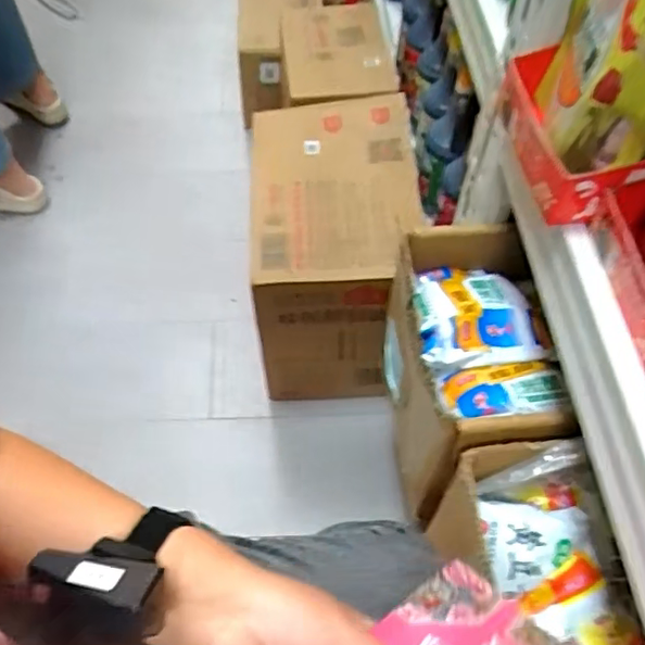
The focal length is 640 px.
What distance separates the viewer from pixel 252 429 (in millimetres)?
1050

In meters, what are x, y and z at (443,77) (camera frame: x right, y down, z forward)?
(0.185, -0.379, 1.078)

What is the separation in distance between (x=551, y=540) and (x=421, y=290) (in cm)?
29.7

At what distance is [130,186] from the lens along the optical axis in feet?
4.917

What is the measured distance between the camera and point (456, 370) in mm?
647

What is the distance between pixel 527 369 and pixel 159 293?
0.793 meters

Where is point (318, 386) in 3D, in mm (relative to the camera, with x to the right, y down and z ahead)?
(-10, 109, 1041)

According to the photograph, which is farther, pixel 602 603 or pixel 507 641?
pixel 602 603

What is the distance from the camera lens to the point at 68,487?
0.347 m

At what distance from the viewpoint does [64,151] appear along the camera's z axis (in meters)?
1.512

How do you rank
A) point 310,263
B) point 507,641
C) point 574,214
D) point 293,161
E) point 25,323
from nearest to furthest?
1. point 507,641
2. point 574,214
3. point 310,263
4. point 293,161
5. point 25,323

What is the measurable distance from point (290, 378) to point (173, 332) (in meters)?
0.262

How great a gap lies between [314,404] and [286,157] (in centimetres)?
39.3

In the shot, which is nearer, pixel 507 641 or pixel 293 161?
pixel 507 641

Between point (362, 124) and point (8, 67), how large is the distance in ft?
2.707

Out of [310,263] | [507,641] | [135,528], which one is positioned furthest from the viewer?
[310,263]

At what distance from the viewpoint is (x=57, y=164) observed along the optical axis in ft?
4.867

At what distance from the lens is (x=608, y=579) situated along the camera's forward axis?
0.550 metres

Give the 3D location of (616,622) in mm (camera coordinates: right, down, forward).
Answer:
(241, 251, 524)

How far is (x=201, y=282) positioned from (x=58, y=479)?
93.0 centimetres

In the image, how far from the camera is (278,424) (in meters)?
1.052

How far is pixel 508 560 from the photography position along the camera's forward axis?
1.828 ft

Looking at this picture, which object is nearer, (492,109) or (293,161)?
(492,109)
